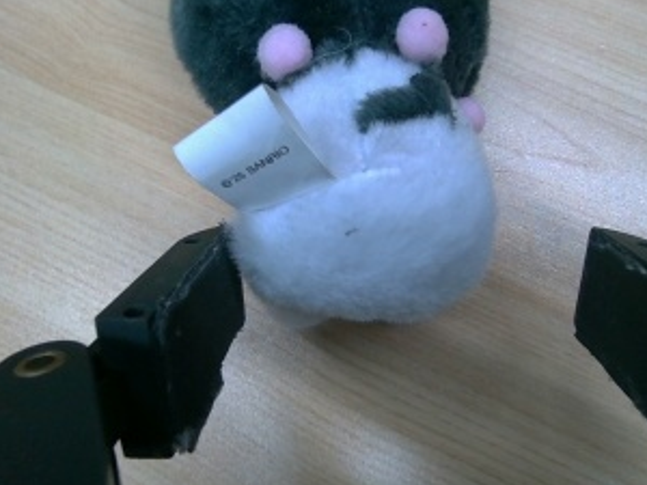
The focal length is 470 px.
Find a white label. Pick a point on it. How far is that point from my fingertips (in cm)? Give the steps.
Where the fingertips would meet: at (407, 264), depth: about 11.2 cm
White label: at (249, 156), depth: about 6.9 cm
Ahead = object depth - fingertip depth = 6.9 - 11.2 = -4.3 cm
Right of the fingertips: about -2.7 cm
Down from the fingertips: about -1.8 cm
Distance = sqrt(ahead^2 + right^2 + down^2) = sqrt((-4.3)^2 + (-2.7)^2 + (-1.8)^2) = 5.4 cm
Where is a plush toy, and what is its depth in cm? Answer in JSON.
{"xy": [365, 253], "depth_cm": 7.7}
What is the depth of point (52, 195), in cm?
13.7
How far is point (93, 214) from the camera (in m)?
0.135
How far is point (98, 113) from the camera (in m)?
0.141
